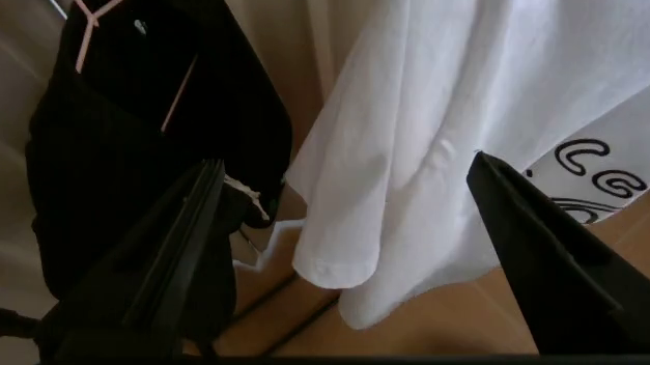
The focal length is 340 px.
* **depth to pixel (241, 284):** 1.257 metres.
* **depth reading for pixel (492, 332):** 1.081 metres.
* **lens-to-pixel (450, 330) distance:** 1.101 metres.
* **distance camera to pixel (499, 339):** 1.065 metres.
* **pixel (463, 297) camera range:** 1.154 metres.
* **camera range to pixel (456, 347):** 1.059 metres.
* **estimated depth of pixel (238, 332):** 1.165 metres.
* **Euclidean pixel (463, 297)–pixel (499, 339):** 0.159 metres.
